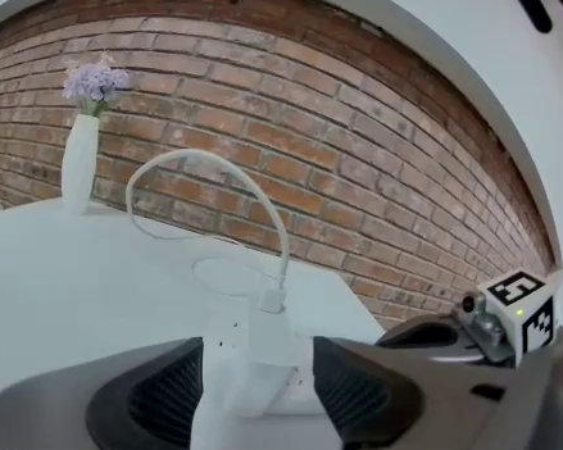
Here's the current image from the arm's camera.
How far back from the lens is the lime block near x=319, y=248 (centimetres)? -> not in this picture
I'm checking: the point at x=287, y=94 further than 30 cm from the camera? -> yes
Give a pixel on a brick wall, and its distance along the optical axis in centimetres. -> x=367, y=159, 48.8 cm
